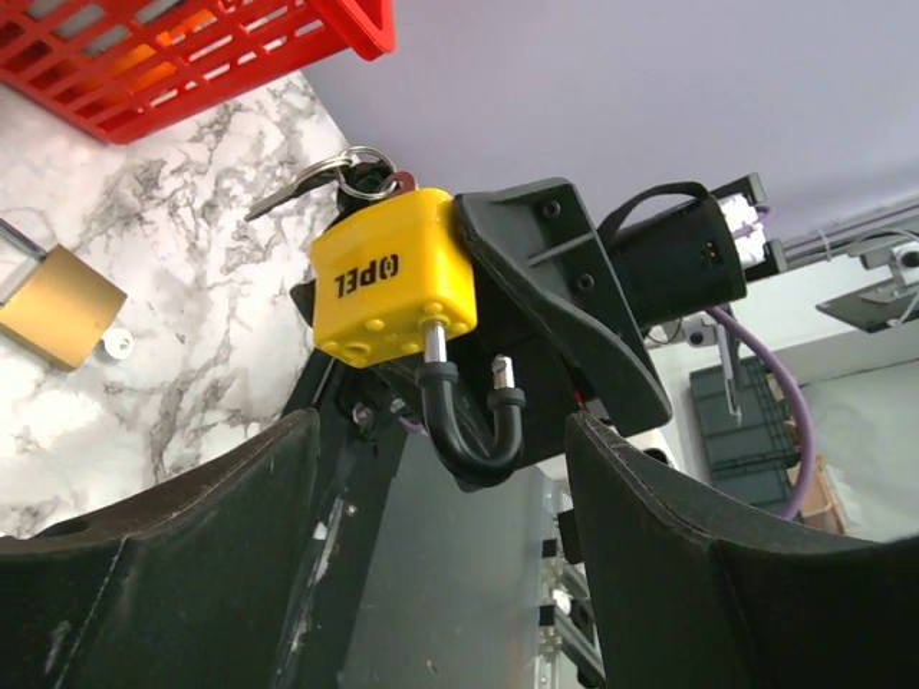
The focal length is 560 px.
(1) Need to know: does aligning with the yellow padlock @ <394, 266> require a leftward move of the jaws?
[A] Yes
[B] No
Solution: A
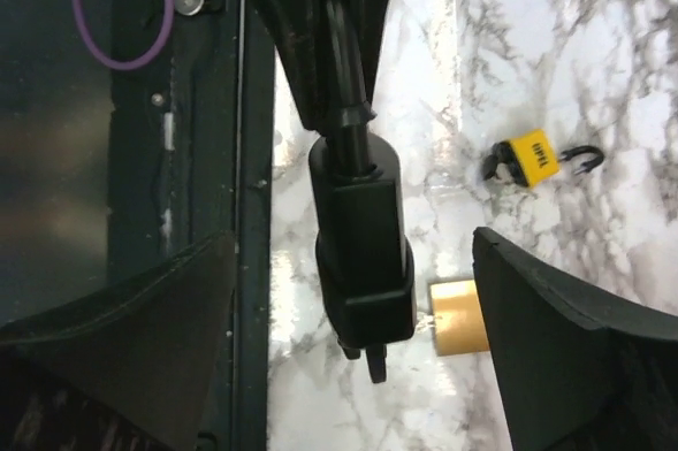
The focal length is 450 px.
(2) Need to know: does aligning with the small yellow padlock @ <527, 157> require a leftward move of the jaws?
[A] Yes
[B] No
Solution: B
